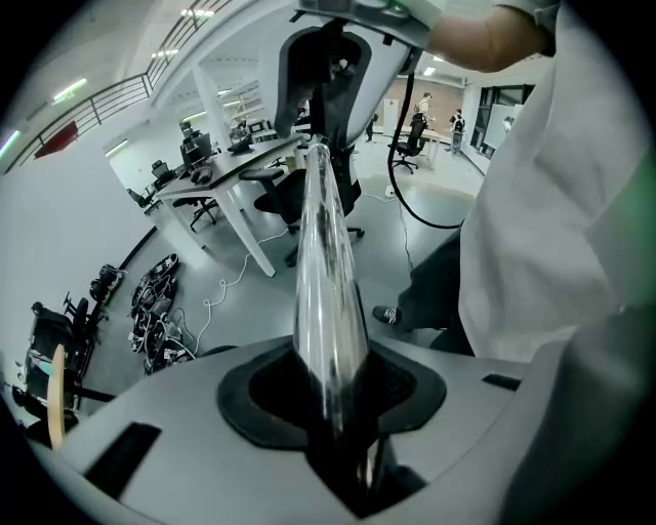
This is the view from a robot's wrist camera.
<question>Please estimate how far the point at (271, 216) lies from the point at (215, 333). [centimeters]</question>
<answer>131.7 cm</answer>
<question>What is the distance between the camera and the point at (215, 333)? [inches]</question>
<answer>36.3 in</answer>
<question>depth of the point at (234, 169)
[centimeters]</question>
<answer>63.8 cm</answer>
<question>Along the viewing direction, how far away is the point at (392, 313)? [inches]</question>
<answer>34.8 in</answer>
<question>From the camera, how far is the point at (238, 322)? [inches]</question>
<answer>38.3 in</answer>
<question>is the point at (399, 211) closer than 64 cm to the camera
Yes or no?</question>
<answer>no</answer>
